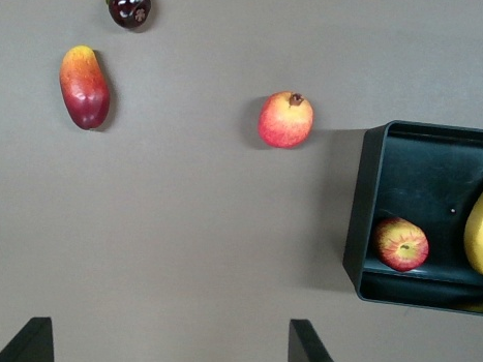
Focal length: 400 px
Moving the apple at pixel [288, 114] toward the box at pixel [423, 173]: is that a move to the left or to the right in this view?
Options: left | right
right
In the image, should the apple move up or down to reach the box at pixel [423, 173]?
Options: up | down
down
Is the apple narrow enough to grasp if the fingers open to 3.5 centimetres?
Options: Yes | No
No
